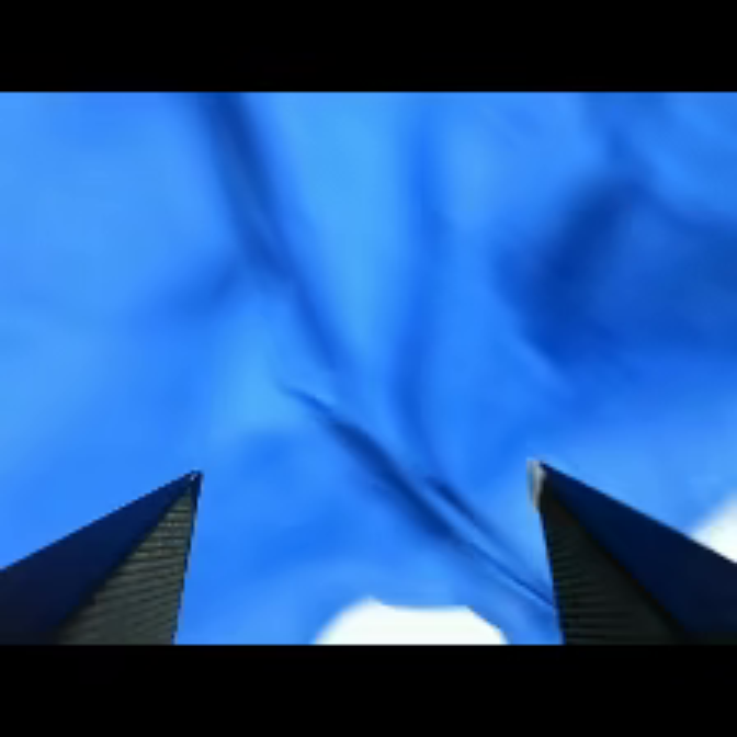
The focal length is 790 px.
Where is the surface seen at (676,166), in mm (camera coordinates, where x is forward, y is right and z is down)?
(409, 172, -111)

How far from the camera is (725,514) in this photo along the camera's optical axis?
1.561 feet

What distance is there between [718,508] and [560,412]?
0.136 m

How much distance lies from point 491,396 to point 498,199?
3.86 inches

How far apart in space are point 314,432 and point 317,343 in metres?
0.046

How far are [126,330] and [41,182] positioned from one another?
0.234 feet

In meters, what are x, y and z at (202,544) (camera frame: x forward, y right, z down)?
(0.385, -0.069, 0.080)

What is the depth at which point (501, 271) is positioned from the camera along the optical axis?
38.8cm

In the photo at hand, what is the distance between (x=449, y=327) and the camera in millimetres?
386

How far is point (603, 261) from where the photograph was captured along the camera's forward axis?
1.327 feet

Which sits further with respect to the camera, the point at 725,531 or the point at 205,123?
the point at 725,531

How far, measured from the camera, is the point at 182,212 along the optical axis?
34.9 cm

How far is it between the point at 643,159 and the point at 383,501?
0.219m

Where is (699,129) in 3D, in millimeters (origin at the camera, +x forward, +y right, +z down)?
(410, 185, -130)

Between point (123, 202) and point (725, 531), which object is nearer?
point (123, 202)

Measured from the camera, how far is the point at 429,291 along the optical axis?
378mm

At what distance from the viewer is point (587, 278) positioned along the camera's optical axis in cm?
40.3

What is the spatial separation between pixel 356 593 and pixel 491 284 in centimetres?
17.3

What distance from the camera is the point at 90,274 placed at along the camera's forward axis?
345mm

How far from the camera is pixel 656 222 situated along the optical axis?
41.0cm
